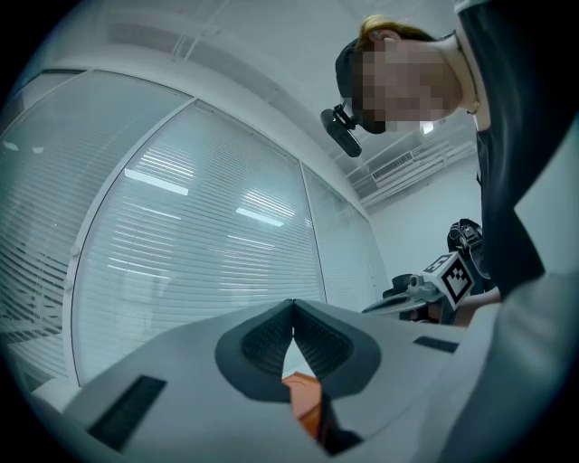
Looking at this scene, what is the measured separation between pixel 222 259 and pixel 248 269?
0.114 metres

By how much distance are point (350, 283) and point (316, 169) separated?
1303 millimetres

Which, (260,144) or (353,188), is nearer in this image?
(260,144)

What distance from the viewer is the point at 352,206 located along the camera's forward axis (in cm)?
209.4

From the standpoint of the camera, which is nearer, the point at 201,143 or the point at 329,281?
the point at 201,143

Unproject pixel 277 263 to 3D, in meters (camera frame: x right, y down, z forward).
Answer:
(-0.059, 0.153, 0.645)

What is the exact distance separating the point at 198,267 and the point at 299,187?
3.109ft

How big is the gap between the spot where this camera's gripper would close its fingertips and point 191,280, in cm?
42.9

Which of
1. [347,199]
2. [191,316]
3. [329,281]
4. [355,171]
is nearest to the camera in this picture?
[191,316]

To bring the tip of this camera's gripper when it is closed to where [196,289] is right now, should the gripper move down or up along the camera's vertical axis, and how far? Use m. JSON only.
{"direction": "down", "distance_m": 0.133}

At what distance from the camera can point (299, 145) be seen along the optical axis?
5.081 ft

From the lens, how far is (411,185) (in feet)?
7.530

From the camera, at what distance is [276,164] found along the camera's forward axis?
3.353 feet

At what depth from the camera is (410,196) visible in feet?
7.446

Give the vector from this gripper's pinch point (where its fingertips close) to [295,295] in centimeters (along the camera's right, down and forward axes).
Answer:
(2.1, 25.9, 52.6)

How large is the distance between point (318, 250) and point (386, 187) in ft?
7.807

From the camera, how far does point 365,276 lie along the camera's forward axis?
4.501 feet

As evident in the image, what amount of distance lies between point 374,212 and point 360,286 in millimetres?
2194

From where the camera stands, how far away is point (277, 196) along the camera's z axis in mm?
856

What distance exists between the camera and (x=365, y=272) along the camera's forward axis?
4.628 ft

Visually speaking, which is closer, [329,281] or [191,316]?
[191,316]

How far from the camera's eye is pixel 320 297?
2.440 feet

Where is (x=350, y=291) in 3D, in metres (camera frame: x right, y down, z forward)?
(0.501, 0.491, 1.014)

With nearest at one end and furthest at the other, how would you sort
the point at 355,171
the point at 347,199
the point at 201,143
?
the point at 201,143 → the point at 347,199 → the point at 355,171

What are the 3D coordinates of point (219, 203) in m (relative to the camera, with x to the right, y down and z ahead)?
(-0.309, -0.128, 0.556)

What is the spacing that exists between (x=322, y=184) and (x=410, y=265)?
7.098 feet

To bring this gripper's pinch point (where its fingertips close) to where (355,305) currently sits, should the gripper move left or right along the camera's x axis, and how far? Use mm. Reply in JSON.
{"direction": "right", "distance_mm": 549}
